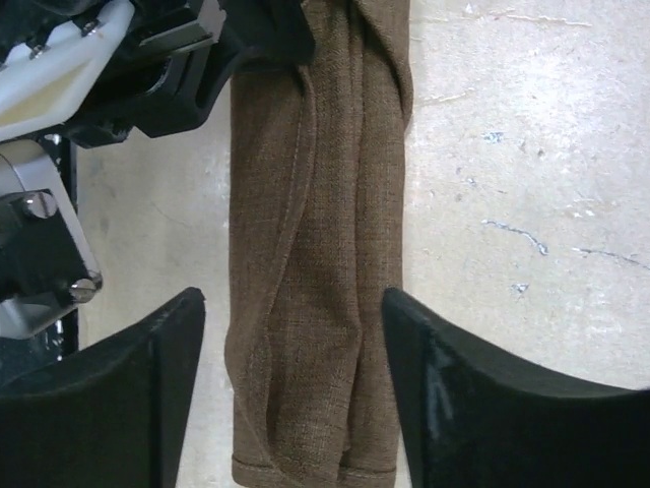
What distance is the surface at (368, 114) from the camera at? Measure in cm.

It's roughly 20.7 cm from the lens.

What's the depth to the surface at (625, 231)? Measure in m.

Depth: 0.197 m.

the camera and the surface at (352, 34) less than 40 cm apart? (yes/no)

yes

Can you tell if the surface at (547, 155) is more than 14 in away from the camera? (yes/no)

no

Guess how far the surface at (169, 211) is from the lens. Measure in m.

That's 0.235 m.

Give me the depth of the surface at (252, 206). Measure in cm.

The depth is 20.7 cm.

